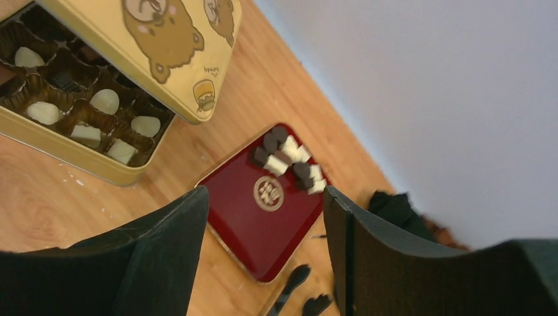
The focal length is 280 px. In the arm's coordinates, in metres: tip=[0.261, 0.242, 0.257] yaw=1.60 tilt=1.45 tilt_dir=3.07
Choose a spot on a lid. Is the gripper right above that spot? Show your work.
Lid: pixel (163, 39)
Where the gripper would land: (139, 262)
Gap right in the picture ~ -0.064 m (measured parallel to the ground, though from here the point appears right of the landing spot)
Gap up in the picture ~ 0.137 m
Picture right, in the arm's axes = (cos(yaw), sin(yaw)) = (cos(1.60), sin(1.60)) = (-0.029, 1.000)
Picture up, in the arm's axes = (-sin(yaw), cos(yaw)) = (-1.000, -0.029)
Move = gap right * picture right + gap up * picture up = -0.064 * (-0.029, 1.000) + 0.137 * (-1.000, -0.029) = (-0.135, -0.068) m
Goal = tip + move = (0.261, 0.242) + (-0.135, -0.068) = (0.126, 0.174) m
Length of the move = sqrt((-0.135)**2 + (-0.068)**2) = 0.151 m
Lined up (within 0.02 m)? 0.151 >= 0.02, so no
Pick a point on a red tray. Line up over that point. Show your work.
Red tray: pixel (260, 234)
Where the gripper would land: (139, 262)
Gap right in the picture ~ 0.153 m
Gap up in the picture ~ 0.057 m
Picture right, in the arm's axes = (cos(yaw), sin(yaw)) = (cos(1.60), sin(1.60)) = (-0.029, 1.000)
Picture up, in the arm's axes = (-sin(yaw), cos(yaw)) = (-1.000, -0.029)
Move = gap right * picture right + gap up * picture up = 0.153 * (-0.029, 1.000) + 0.057 * (-1.000, -0.029) = (-0.061, 0.151) m
Goal = tip + move = (0.261, 0.242) + (-0.061, 0.151) = (0.200, 0.393) m
Length of the move = sqrt((-0.061)**2 + 0.151**2) = 0.163 m
Already lined up (within 0.02 m)? 0.163 >= 0.02, so no
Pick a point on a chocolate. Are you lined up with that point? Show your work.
Chocolate: pixel (279, 131)
Where the gripper would land: (139, 262)
Gap right in the picture ~ 0.166 m
Gap up in the picture ~ 0.229 m
Picture right, in the arm's axes = (cos(yaw), sin(yaw)) = (cos(1.60), sin(1.60)) = (-0.029, 1.000)
Picture up, in the arm's axes = (-sin(yaw), cos(yaw)) = (-1.000, -0.029)
Move = gap right * picture right + gap up * picture up = 0.166 * (-0.029, 1.000) + 0.229 * (-1.000, -0.029) = (-0.234, 0.159) m
Goal = tip + move = (0.261, 0.242) + (-0.234, 0.159) = (0.027, 0.401) m
Length of the move = sqrt((-0.234)**2 + 0.159**2) = 0.283 m
Lined up (within 0.02 m)? 0.283 >= 0.02, so no
